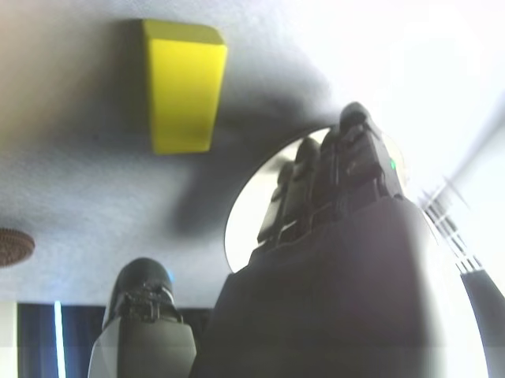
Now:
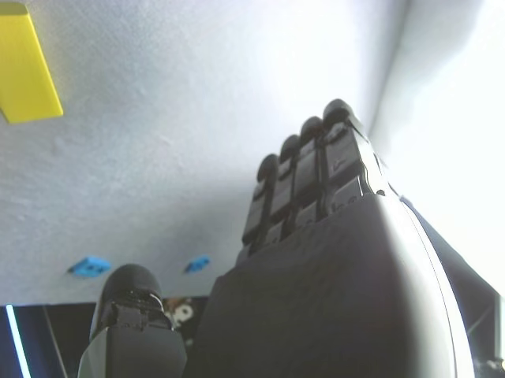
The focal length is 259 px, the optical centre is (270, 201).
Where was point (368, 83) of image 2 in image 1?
[479, 135]
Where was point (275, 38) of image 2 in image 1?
[423, 86]
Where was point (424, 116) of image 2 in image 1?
out of view
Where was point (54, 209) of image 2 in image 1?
[151, 227]
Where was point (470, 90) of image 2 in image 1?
out of view
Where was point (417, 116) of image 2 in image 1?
out of view
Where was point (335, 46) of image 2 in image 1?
[471, 98]
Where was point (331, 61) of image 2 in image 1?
[459, 112]
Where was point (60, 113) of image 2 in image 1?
[206, 149]
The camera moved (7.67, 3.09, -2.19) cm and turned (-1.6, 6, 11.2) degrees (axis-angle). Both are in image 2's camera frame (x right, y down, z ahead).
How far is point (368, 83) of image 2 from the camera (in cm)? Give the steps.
In image 1: (479, 135)
Lens distortion: small
Without the rotation = (479, 135) rotated by (1.6, -6, -11.2) degrees = (423, 98)
Parallax in x = 423 - 368 = 55 px
Pixels from centre = 423 - 270 = 153 px
Depth = (focal length * move right - pixels from centre * move ahead) / parallax = (259 * 7.67 - 153 * (-2.19)) / 55 = (1986.53 - (-335.07)) / 55 = 2321.6 / 55 = 42.2 cm
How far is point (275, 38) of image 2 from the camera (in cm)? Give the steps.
In image 1: (423, 86)
Lens distortion: small
Without the rotation = (423, 86) rotated by (1.6, -6, -11.2) degrees = (366, 59)
Parallax in x = 366 - 275 = 91 px
Pixels from centre = 366 - 270 = 96 px
Depth = (focal length * move right - pixels from centre * move ahead) / parallax = (259 * 7.67 - 96 * (-2.19)) / 91 = (1986.53 - (-210.24)) / 91 = 2196.77 / 91 = 24.1 cm
